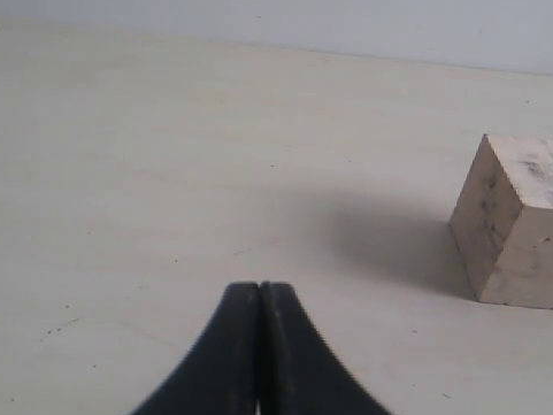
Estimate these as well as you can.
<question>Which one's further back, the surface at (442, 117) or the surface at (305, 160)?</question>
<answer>It would be the surface at (442, 117).</answer>
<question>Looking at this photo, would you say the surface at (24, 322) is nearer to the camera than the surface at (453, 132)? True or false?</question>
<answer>true</answer>
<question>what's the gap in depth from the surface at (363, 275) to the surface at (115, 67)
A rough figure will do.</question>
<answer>Estimated 8 in.</answer>
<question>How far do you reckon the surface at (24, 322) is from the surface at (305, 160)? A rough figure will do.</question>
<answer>roughly 10 in</answer>
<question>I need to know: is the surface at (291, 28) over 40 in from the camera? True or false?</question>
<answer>false</answer>
